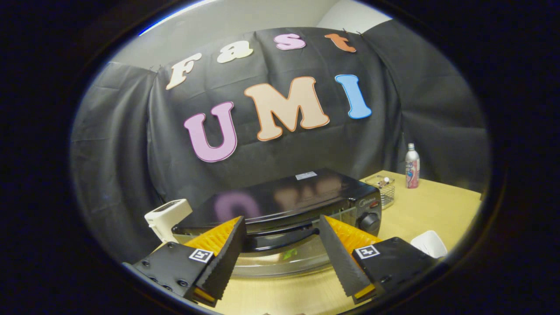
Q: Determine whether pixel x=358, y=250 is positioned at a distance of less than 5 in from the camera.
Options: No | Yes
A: Yes
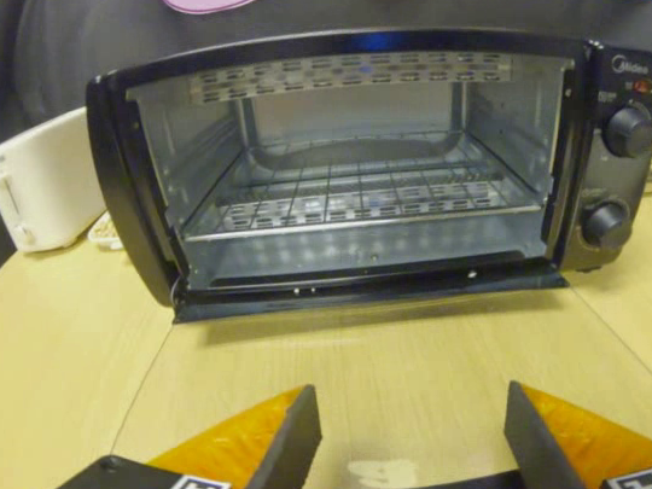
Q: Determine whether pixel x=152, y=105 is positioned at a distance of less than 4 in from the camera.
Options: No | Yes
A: No
